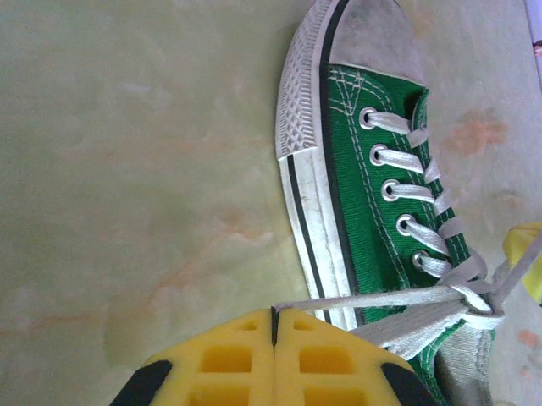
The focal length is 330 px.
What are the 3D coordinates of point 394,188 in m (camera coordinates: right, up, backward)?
(0.056, 0.007, -0.150)

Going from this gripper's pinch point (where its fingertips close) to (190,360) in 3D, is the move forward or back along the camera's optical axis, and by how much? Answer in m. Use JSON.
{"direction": "back", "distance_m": 0.031}

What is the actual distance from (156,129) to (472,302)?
13.5 centimetres

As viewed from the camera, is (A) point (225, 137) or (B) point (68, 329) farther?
(A) point (225, 137)

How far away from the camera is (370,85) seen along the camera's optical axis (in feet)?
0.472

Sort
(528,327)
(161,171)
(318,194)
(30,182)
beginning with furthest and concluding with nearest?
(528,327) → (318,194) → (161,171) → (30,182)

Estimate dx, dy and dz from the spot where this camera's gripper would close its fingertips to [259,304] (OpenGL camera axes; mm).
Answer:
(-6, -13, -43)

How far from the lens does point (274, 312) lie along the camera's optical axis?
0.086 m

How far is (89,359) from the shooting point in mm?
98

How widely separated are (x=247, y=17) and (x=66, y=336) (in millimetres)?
145

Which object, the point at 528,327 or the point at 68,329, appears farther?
the point at 528,327

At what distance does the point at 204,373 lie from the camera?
0.060 meters

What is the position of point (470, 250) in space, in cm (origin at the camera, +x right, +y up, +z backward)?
(8.5, -2.1, -14.1)

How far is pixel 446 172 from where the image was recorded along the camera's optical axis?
267mm

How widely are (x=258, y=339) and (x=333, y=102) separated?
4.03 inches

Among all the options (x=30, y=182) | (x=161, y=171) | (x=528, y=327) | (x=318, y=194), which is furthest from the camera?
(x=528, y=327)

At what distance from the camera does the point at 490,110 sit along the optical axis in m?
0.356

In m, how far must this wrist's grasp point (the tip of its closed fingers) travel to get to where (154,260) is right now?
0.046

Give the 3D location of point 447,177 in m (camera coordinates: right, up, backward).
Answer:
(0.142, 0.021, -0.266)

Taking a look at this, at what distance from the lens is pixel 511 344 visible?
12.16 inches

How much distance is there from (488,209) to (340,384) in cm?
32.4

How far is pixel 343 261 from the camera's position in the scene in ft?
0.453

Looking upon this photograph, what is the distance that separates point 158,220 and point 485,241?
300 mm

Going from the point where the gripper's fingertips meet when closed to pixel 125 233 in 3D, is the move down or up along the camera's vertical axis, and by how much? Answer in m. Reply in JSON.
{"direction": "up", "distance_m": 0.020}

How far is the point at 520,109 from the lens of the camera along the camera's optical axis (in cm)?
43.3

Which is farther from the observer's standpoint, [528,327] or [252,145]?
[528,327]

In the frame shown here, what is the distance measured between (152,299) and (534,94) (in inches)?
23.97
